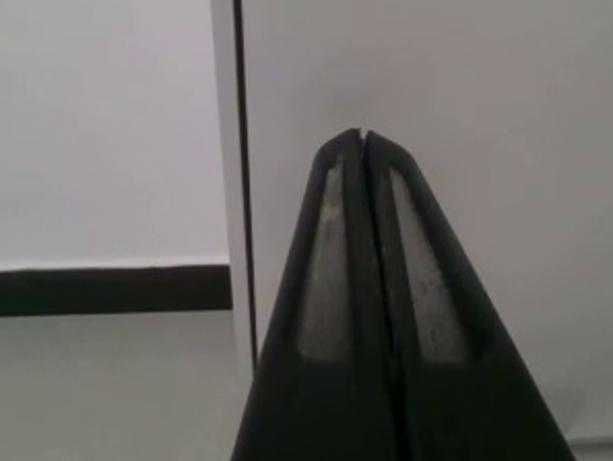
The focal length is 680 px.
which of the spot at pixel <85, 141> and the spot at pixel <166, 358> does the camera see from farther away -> The spot at pixel <166, 358>
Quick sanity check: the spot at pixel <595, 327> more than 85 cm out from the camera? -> No
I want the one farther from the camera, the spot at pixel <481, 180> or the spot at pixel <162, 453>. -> The spot at pixel <162, 453>
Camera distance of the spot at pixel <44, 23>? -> About 59.7 cm
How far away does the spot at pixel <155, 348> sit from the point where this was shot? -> About 81.3 cm
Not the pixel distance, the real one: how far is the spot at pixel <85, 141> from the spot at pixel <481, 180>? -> About 46.2 cm
